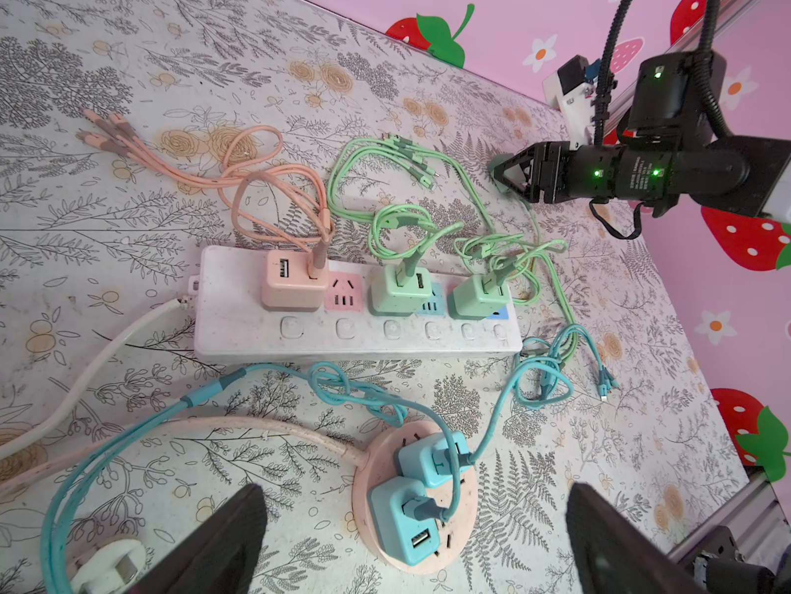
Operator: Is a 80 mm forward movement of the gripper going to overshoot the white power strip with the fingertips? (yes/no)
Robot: No.
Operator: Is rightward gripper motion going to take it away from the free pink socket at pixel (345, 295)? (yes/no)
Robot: Yes.
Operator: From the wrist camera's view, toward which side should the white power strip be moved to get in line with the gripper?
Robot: Right.
